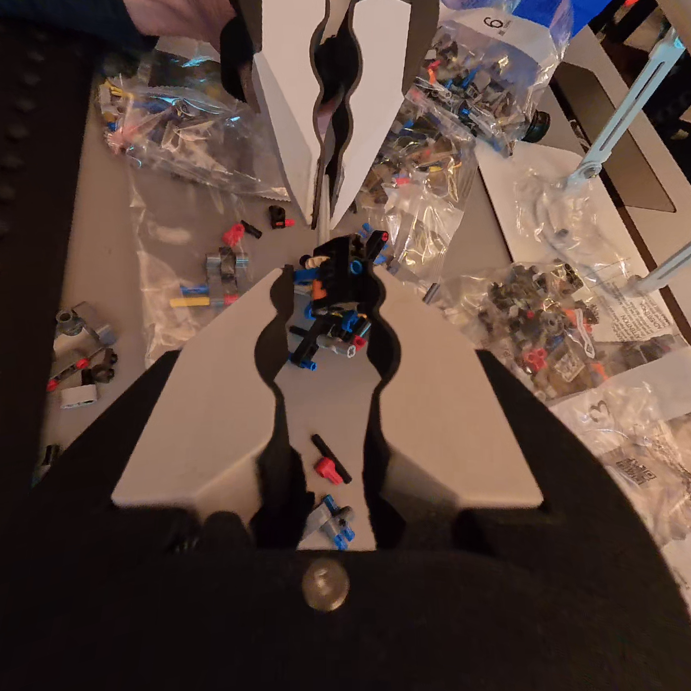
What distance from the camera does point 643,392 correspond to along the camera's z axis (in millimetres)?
290

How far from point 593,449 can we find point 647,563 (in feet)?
0.843

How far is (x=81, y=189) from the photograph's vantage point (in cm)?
22.7

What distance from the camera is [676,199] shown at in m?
0.489

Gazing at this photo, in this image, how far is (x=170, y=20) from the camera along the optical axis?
8.70 inches

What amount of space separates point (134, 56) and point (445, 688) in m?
0.362

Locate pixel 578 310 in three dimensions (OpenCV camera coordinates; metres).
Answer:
(0.176, -0.030, 0.309)

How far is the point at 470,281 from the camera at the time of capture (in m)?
0.310

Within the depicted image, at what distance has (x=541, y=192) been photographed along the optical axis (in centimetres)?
38.1

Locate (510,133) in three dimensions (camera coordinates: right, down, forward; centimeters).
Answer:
(16.3, -21.4, 38.4)

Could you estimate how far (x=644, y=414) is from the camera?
0.946 feet

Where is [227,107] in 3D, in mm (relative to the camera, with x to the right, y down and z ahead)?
(-88, -179, 276)

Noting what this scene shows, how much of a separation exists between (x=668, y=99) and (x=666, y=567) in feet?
8.213

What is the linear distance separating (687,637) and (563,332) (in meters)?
0.284

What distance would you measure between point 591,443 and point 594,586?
0.264m

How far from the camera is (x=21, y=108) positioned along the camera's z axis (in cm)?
20.9

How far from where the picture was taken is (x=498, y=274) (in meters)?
0.322
